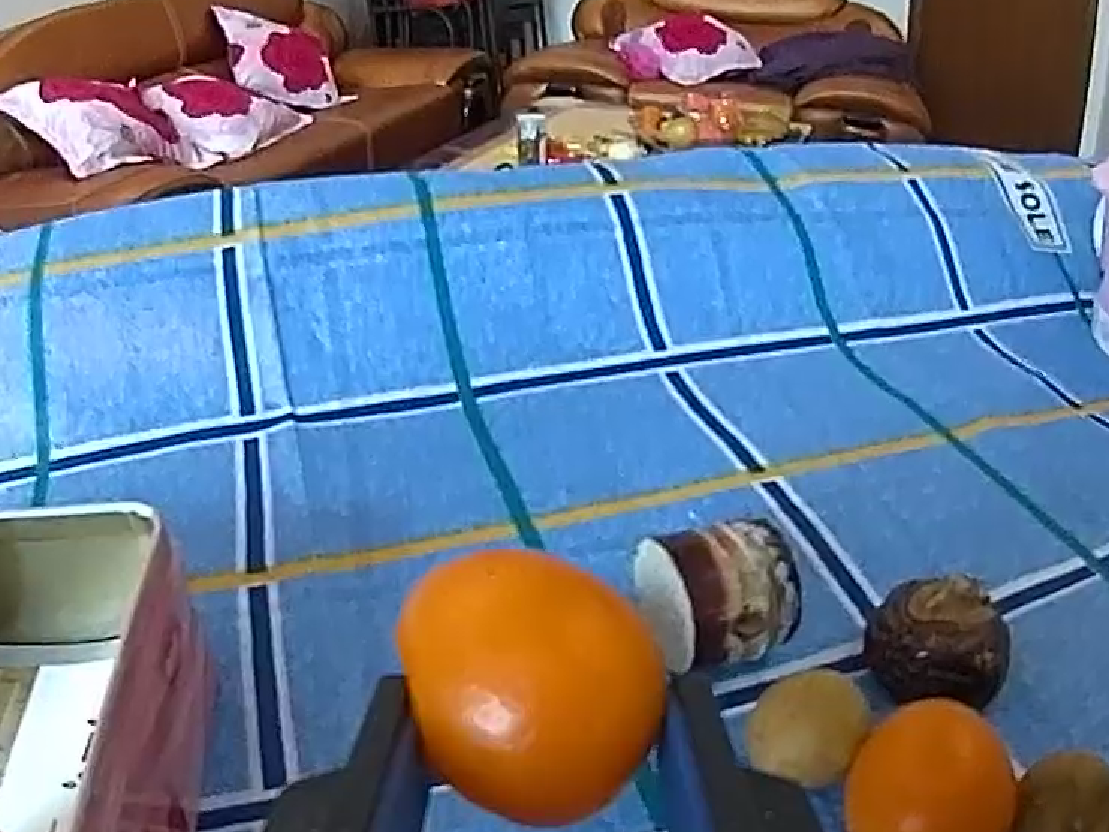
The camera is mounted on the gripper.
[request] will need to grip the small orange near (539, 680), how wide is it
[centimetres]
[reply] 3.5 centimetres.
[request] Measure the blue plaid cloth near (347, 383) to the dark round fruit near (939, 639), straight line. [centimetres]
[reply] 21.8 centimetres.
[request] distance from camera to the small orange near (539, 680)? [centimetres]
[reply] 10.5 centimetres.
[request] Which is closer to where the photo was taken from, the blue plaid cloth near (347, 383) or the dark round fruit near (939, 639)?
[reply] The dark round fruit.
